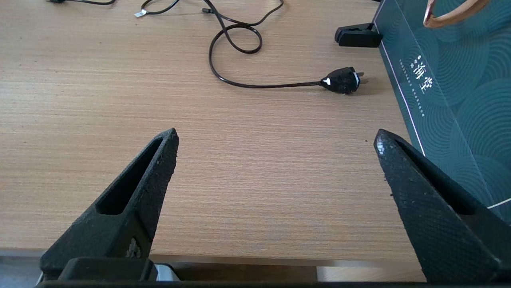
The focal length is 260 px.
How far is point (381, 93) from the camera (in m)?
0.364
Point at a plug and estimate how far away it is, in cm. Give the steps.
Pixel: (341, 81)
Endpoints: (337, 69), (347, 93)
Span in the image = √((347 − 337)² + (93 − 69)²) = 26 px
Real span ≈ 3.6 cm
Depth = focal length × real span / span in the image = 260 × 3.6 / 26 = 36.0 cm
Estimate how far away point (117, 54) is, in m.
0.369
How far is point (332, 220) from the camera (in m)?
0.265
